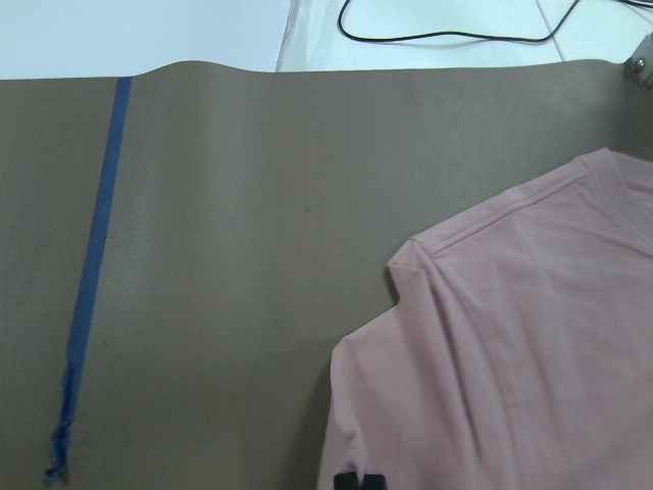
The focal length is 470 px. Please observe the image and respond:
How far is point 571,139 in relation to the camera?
1.046 ft

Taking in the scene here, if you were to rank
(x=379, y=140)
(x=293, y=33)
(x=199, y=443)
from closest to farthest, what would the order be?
1. (x=199, y=443)
2. (x=379, y=140)
3. (x=293, y=33)

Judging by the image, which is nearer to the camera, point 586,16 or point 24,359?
point 24,359

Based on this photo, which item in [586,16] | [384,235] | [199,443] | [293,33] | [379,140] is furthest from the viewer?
[586,16]

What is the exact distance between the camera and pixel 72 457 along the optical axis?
21.8 centimetres

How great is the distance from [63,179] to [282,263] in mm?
146

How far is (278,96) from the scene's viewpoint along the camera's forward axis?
32.7 centimetres

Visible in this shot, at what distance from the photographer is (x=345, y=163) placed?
0.30 metres

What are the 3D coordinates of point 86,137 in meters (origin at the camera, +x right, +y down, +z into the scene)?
(-0.154, -0.071, 0.304)

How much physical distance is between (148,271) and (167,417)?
0.08 m

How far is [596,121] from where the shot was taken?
327 mm

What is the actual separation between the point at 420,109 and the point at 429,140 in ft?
0.09

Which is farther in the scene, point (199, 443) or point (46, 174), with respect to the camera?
point (46, 174)

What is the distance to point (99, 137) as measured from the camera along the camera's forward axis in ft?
1.00

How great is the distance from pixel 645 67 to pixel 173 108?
331 millimetres

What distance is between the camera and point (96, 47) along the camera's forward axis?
47.6 centimetres

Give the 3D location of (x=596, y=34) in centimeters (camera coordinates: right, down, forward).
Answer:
(30.7, -24.3, 53.8)

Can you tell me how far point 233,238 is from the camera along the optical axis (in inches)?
10.80

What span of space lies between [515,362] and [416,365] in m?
0.05

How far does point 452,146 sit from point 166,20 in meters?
0.35

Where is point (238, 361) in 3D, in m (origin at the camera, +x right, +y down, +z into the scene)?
(-0.045, 0.058, 0.241)

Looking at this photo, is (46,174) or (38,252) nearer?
(38,252)

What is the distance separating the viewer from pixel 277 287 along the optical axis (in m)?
0.26
